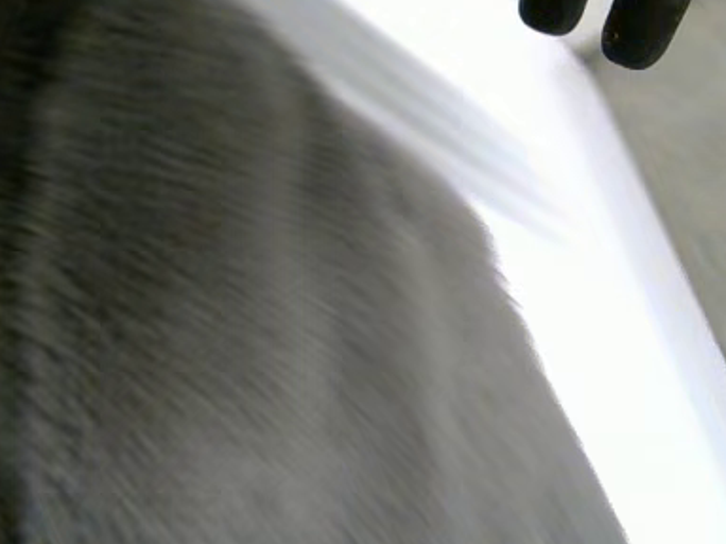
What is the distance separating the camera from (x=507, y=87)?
62.0cm

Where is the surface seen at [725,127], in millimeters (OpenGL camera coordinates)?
(367, 147, -756)

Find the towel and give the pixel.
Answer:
(229,429)

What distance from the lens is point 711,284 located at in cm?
72.3

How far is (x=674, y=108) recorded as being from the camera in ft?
2.623

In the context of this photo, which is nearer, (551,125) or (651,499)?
(651,499)

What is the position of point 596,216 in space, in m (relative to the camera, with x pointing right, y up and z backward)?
(0.195, 0.047, -0.628)

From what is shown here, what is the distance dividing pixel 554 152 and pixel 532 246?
0.171 metres

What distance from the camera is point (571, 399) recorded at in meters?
0.424

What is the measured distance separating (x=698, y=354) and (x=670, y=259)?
119mm

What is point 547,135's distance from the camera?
2.100 feet

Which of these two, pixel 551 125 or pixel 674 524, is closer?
pixel 674 524

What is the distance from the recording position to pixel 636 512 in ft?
1.392

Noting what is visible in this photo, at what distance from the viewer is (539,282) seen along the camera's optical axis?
469 millimetres

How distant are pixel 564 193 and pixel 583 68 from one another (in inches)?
13.48

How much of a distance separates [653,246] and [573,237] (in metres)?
0.187

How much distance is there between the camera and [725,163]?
0.747 metres
